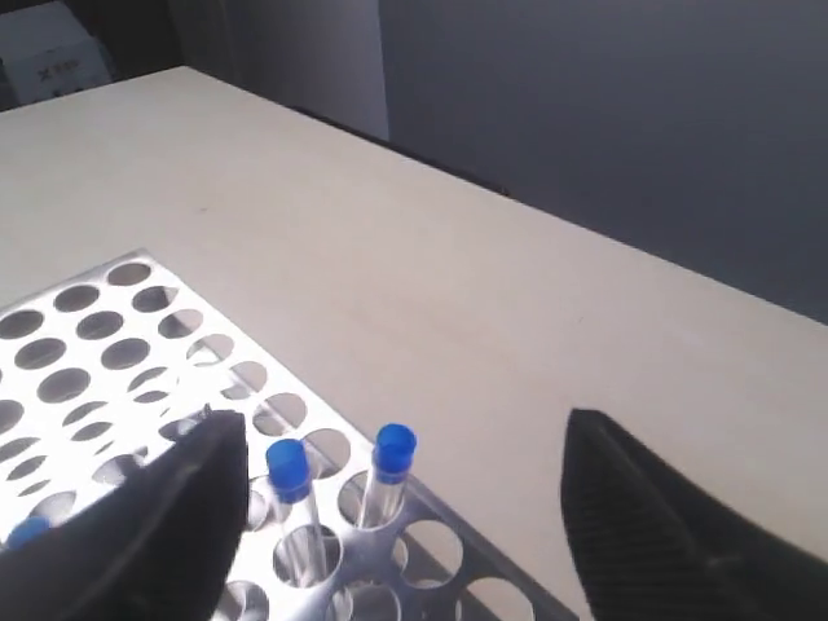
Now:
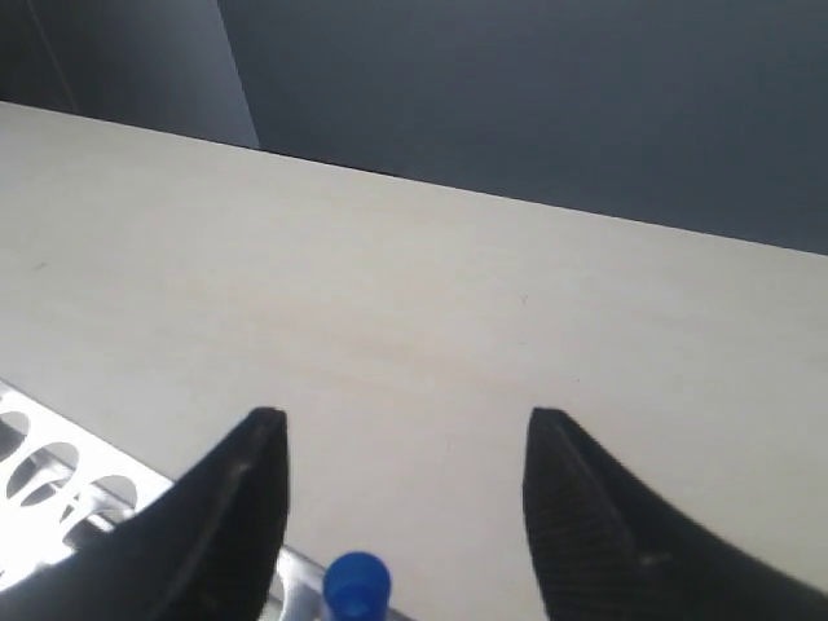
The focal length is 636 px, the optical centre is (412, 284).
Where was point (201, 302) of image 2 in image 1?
[324, 268]
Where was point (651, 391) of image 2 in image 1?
[670, 412]
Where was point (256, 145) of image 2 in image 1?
[386, 137]
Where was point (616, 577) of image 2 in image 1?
on the gripper
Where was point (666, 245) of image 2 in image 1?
[724, 297]
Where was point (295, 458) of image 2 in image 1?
[376, 400]
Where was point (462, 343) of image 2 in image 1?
[524, 343]
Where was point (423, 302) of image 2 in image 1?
[500, 303]
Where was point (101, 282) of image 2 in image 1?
[251, 238]
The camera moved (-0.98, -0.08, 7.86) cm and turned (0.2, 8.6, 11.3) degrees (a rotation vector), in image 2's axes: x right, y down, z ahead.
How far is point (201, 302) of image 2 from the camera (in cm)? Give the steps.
In image 1: (324, 268)
Lens distortion: small
With the camera's turn undone = (324, 268) rotated by (-0.2, -8.6, -11.3) degrees = (223, 297)
Shift in x = 223 - 201 = 22 px
Pixels from centre = 223 - 412 = -189 px
Depth = (focal length * move right - pixels from centre * move ahead) / shift = (636 * (-0.98) - (-189) * 7.86) / 22 = (-623.28 - (-1485.54)) / 22 = 862.26 / 22 = 39.2 cm
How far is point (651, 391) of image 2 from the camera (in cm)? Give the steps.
In image 1: (670, 412)
Lens distortion: small
With the camera's turn undone = (670, 412) rotated by (-0.2, -8.6, -11.3) degrees = (584, 367)
Shift in x = 584 - 651 = -67 px
Pixels from centre = 584 - 412 = 172 px
Depth = (focal length * move right - pixels from centre * move ahead) / shift = (636 * (-0.98) - 172 * 7.86) / (-67) = (-623.28 - 1351.92) / (-67) = -1975.2 / (-67) = 29.5 cm
